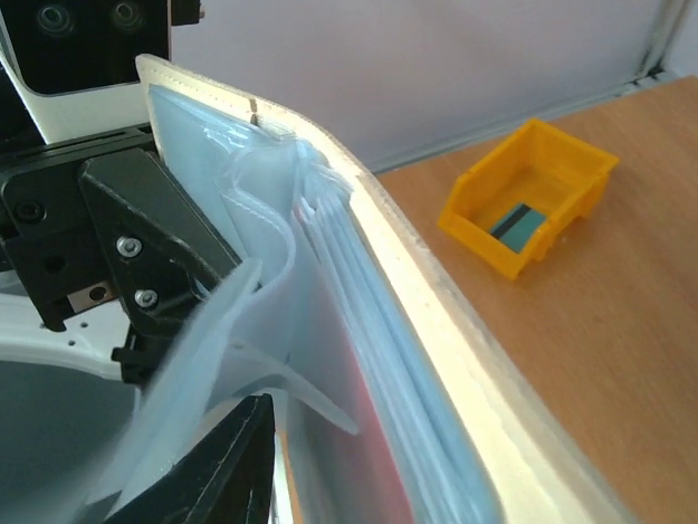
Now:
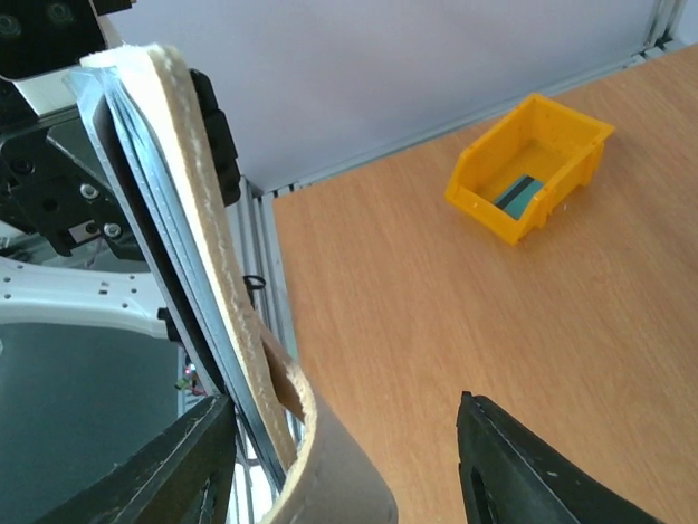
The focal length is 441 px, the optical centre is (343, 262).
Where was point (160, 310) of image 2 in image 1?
[115, 350]
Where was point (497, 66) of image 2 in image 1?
[491, 87]
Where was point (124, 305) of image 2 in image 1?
[71, 342]
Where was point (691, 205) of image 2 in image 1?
[694, 242]
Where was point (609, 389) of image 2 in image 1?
[618, 444]
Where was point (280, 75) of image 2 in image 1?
[262, 84]
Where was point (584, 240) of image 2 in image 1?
[585, 277]
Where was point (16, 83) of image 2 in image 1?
moved
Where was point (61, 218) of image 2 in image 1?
moved
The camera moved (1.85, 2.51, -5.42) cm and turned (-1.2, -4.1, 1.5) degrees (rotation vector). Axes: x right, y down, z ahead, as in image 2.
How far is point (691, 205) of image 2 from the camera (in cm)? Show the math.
Match in image 1: (694, 242)
Lens distortion: small
Without the rotation = (694, 242) rotated by (1.2, 4.1, -1.5) degrees = (749, 221)
Parallax in x = 749 − 691 = 58 px
Pixels from centre = 749 − 343 = 406 px
Depth = (focal length × move right − pixels from centre × move ahead) / parallax = (441 × 1.85 − 406 × (-5.42)) / 58 = (815.85 − (-2200.52)) / 58 = 3016.37 / 58 = 52.0 cm
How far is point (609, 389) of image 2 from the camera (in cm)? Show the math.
Match in image 1: (618, 444)
Lens distortion: small
Without the rotation = (618, 444) rotated by (1.2, 4.1, -1.5) degrees = (666, 434)
Parallax in x = 666 − 609 = 57 px
Pixels from centre = 666 − 343 = 323 px
Depth = (focal length × move right − pixels from centre × move ahead) / parallax = (441 × 1.85 − 323 × (-5.42)) / 57 = (815.85 − (-1750.66)) / 57 = 2566.51 / 57 = 45.0 cm
